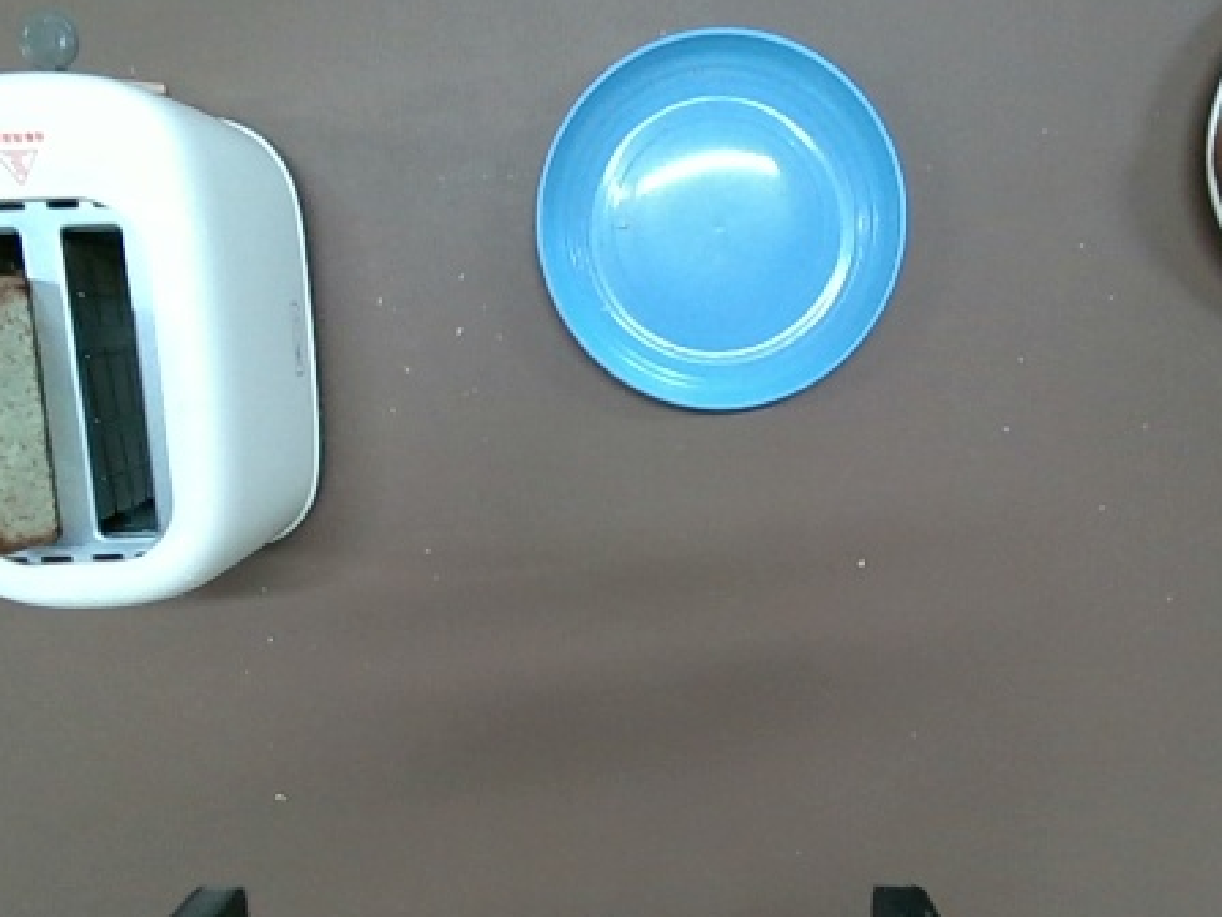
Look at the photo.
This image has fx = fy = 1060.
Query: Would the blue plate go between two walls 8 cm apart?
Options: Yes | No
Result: No
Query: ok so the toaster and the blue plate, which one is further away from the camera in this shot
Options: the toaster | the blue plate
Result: the blue plate
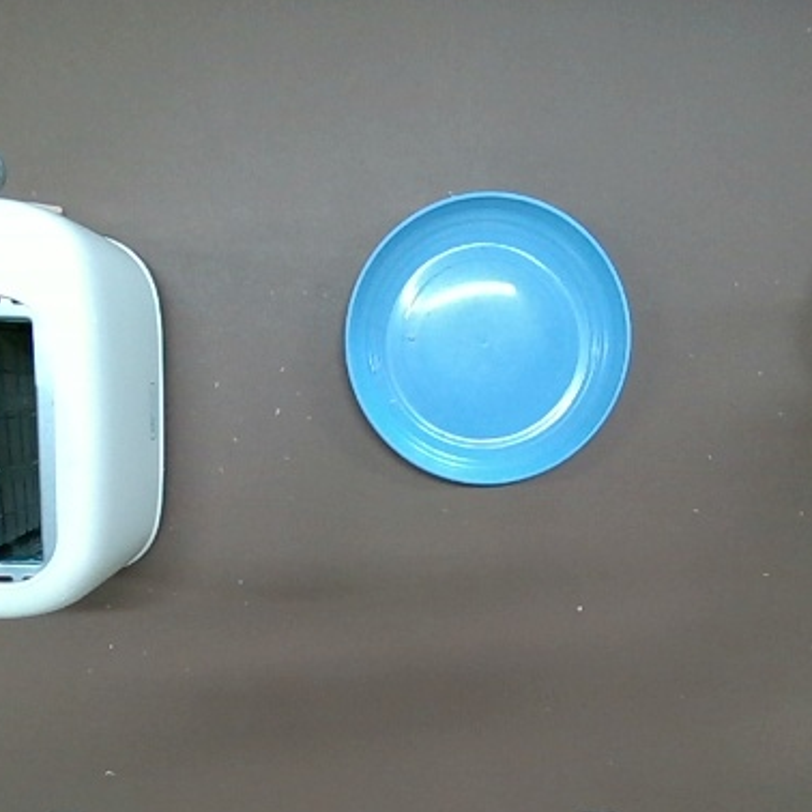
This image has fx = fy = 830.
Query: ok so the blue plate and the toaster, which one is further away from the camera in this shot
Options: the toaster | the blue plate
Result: the blue plate
